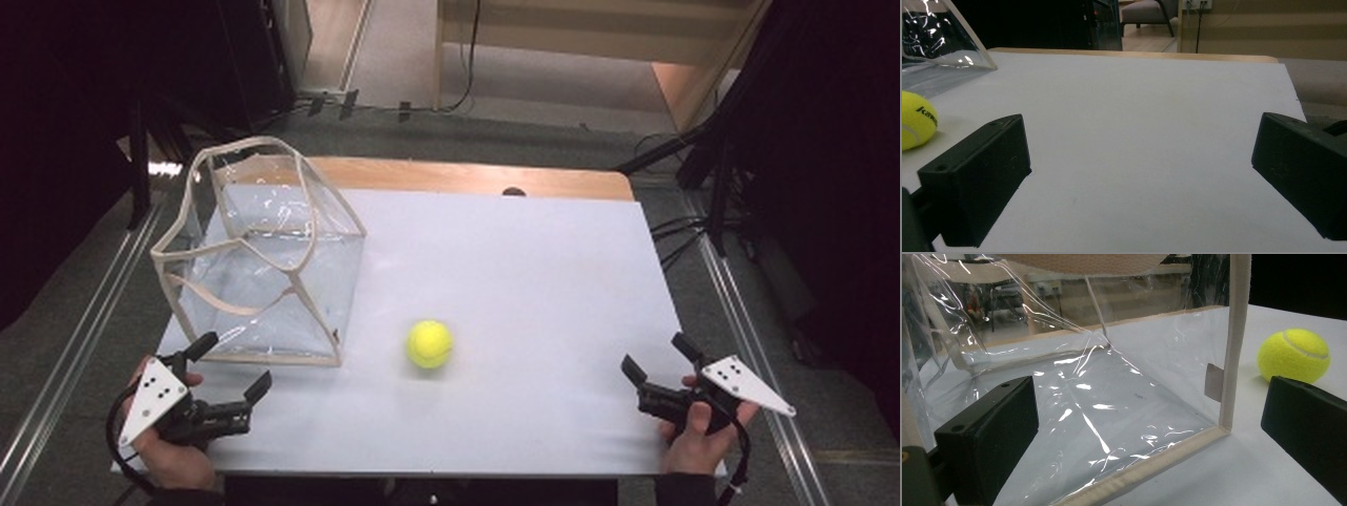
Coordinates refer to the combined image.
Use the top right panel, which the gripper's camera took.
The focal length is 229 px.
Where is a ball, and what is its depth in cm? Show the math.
Position in the image: (918, 126)
Endpoints: (919, 95), (919, 146)
Apparent size = 146 − 95 = 51 px
Physical size ≈ 5.8 cm
Distance from the camera = focal length × physical size ÷ apparent size = 229 × 5.8 ÷ 51 = 26.0 cm
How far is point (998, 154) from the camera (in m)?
0.071
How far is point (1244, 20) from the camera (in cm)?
124.9
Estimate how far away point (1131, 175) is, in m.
0.194
